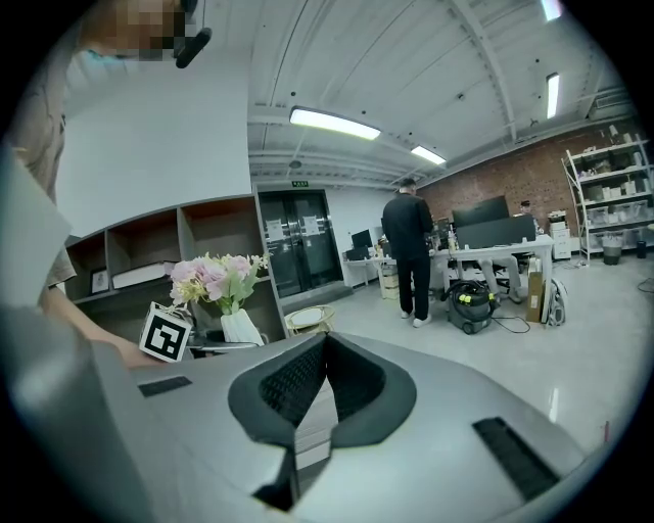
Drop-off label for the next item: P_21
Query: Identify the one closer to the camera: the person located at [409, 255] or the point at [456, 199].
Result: person located at [409, 255]
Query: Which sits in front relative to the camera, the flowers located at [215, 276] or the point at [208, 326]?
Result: flowers located at [215, 276]
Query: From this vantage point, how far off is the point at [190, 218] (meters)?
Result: 0.43
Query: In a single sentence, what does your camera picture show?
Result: It shows a workshop-like office seen past gripper jaws, with furniture, equipment and people around the room.
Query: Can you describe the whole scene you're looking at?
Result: Beyond the gripper jaws is a large, bright room with a white ceiling, long lights and a partly brick wall. Flowers in a white vase stand near a dark shelf unit on the left, with someone close by at the left edge. Farther back, a person in black stands by a desk with monitors, and white shelving holds assorted items on the right.
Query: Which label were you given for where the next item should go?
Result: P_21
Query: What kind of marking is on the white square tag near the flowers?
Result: It has a blocky black-and-white pattern, like a fiducial marker.
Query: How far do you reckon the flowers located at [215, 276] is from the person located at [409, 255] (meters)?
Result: 1.64
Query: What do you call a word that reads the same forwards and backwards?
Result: A palindrome
